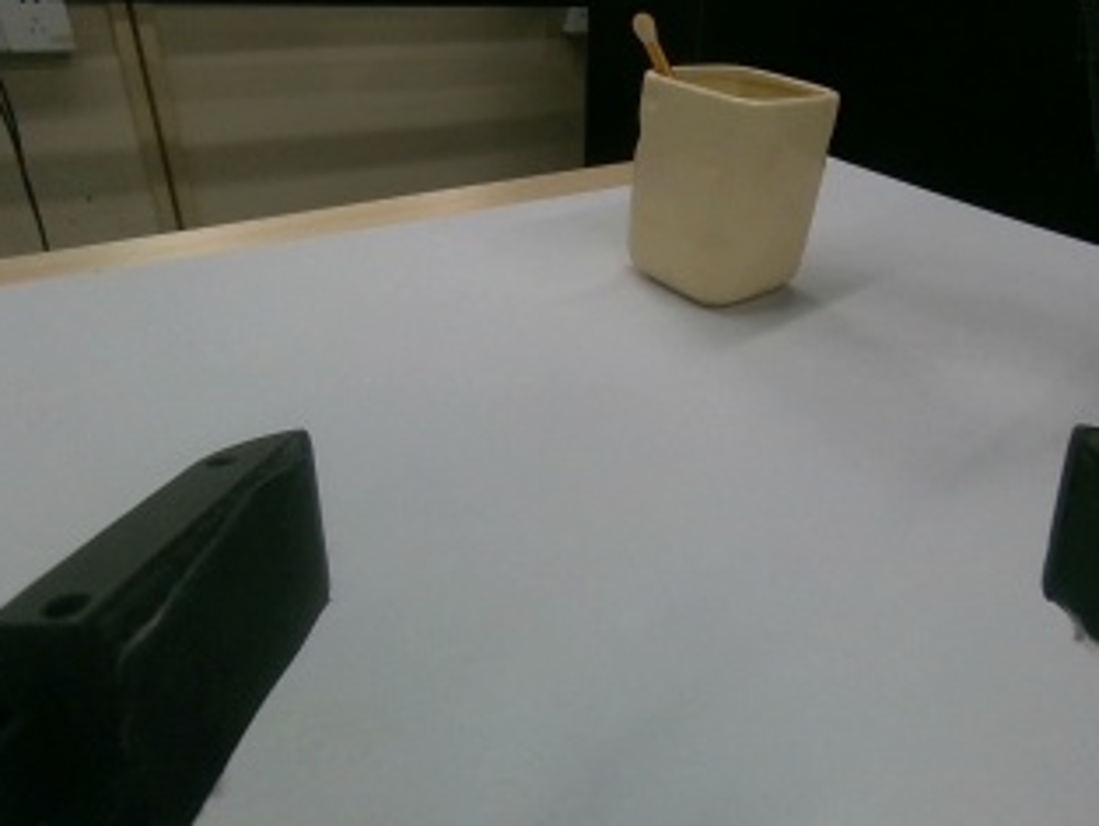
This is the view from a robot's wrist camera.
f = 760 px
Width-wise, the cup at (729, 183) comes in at 98 millimetres.
